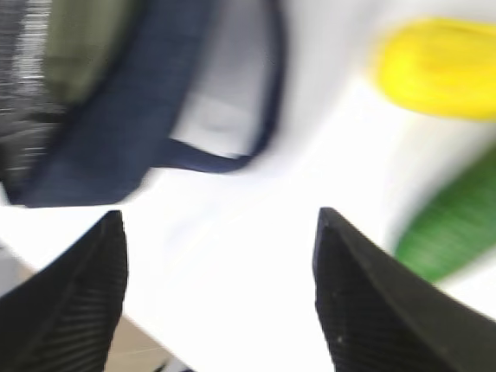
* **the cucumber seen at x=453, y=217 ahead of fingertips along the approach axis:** 3.2 in.
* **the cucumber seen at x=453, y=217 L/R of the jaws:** Right.
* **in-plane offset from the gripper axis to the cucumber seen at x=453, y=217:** Right by 4.8 in, down by 1.9 in.
